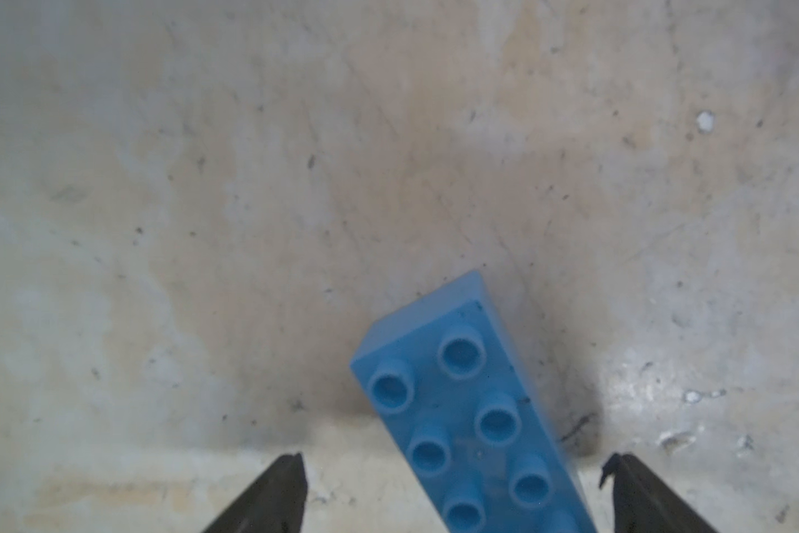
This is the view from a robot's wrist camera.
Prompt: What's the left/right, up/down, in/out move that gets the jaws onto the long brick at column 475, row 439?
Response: 0.3 inches right, 0.8 inches up and 0.4 inches back.

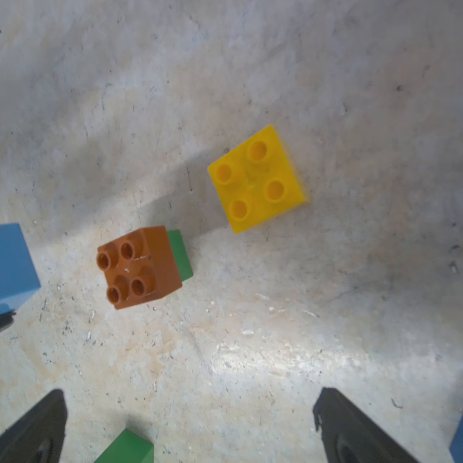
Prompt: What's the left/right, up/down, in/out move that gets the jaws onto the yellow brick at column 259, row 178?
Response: 1.0 inches right, 2.5 inches up and 1.8 inches forward.

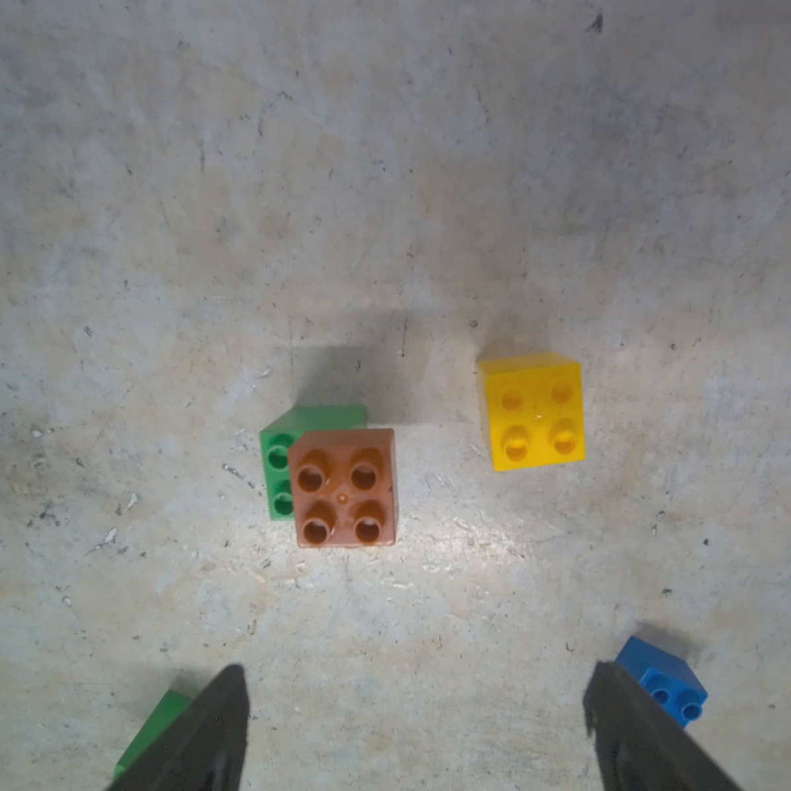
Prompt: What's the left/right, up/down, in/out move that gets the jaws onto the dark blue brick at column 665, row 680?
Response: 4.1 inches right, 3.8 inches down and 2.6 inches forward.

